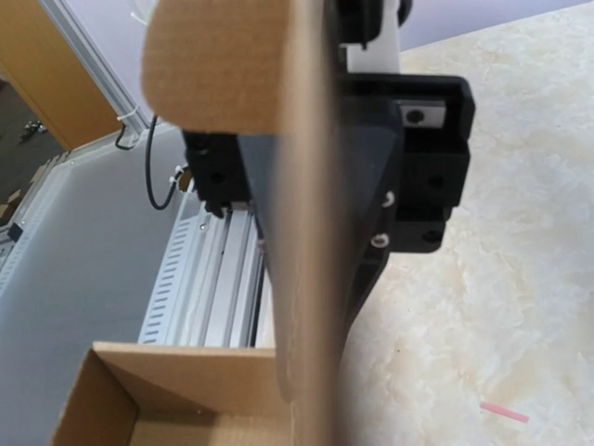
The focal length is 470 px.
front-most of the point at (59, 175), the point at (534, 191)	point at (534, 191)
the point at (131, 268)/the point at (450, 102) closer to camera	point at (450, 102)
lens-to-point at (375, 70) distance (inches)	6.7
the point at (538, 182) depth (from camera) (inches)	16.9
the point at (400, 247) range from camera (inches)	7.2
